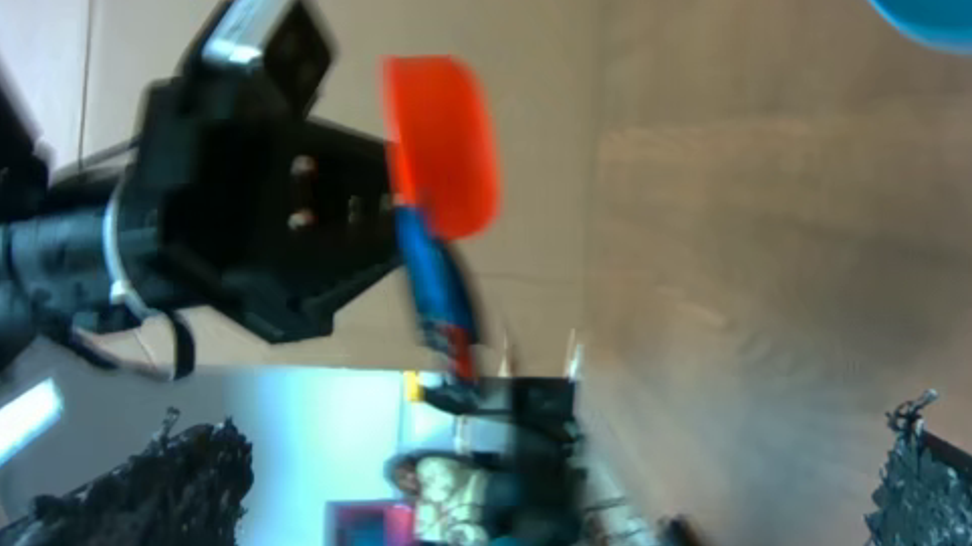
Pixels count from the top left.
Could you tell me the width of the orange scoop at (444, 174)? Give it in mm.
31mm.

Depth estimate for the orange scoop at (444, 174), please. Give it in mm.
190mm.

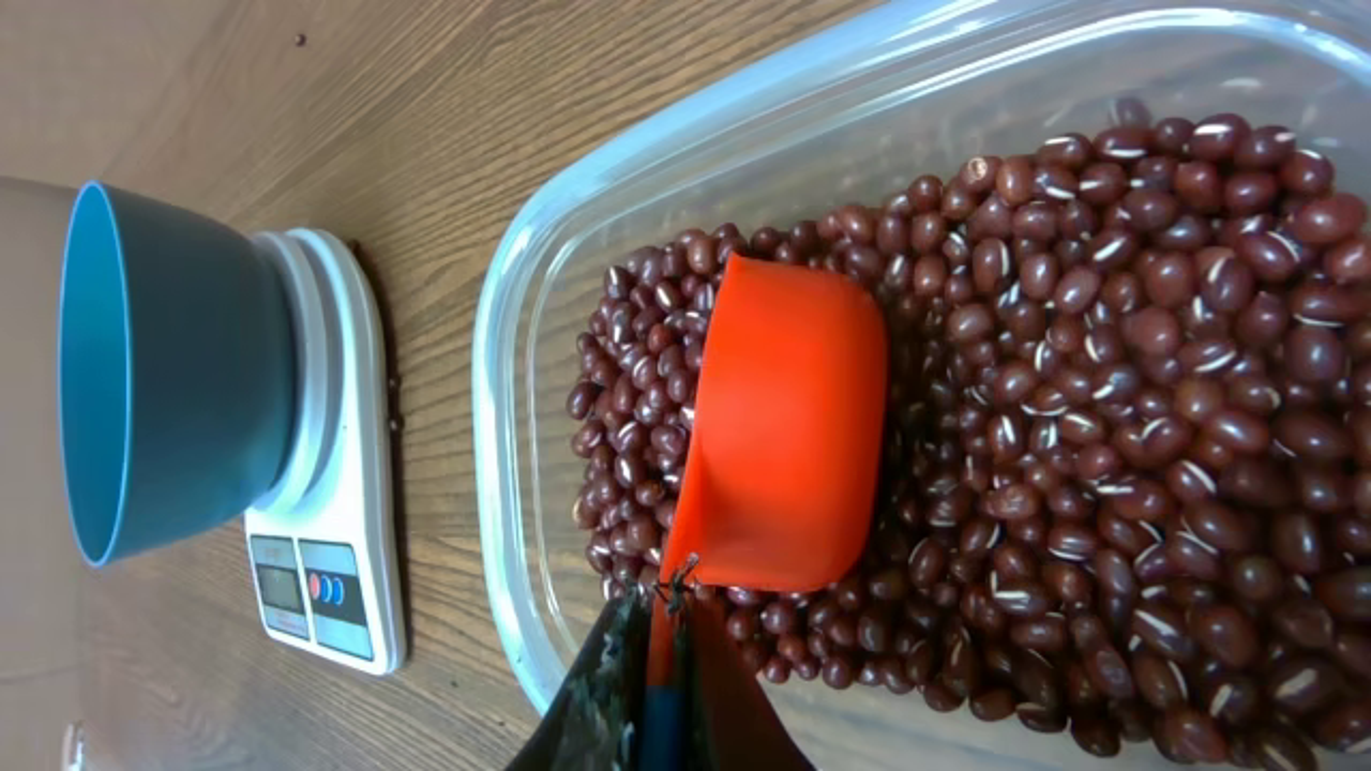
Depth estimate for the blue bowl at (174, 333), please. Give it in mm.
260mm.

